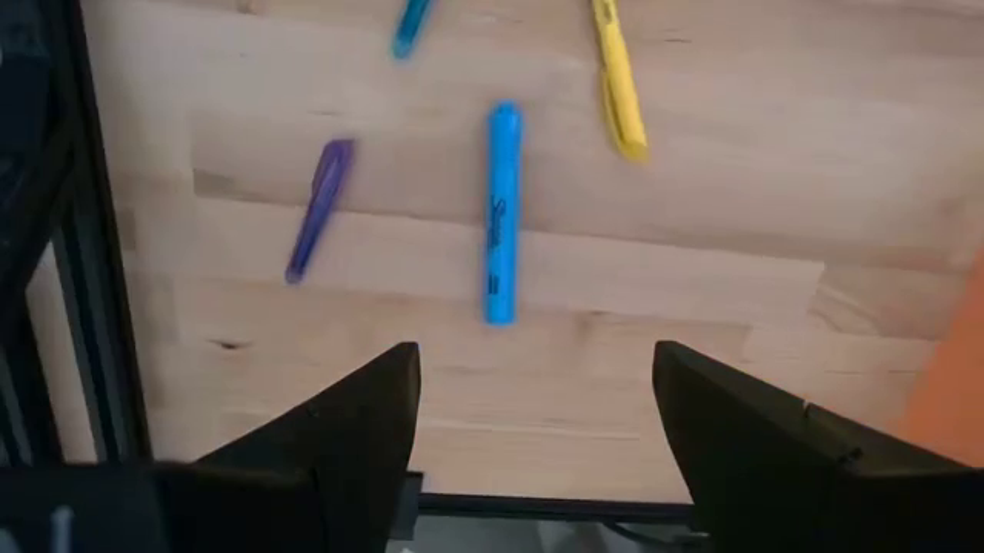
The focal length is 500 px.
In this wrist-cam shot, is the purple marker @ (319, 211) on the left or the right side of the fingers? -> Left.
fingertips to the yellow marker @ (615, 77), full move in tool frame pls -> Right: 4.9 cm, up: 6.7 cm and forward: 17.3 cm.
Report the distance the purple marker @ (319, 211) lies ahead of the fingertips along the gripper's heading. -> 16.5 cm.
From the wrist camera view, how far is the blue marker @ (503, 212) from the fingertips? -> 16.6 cm.
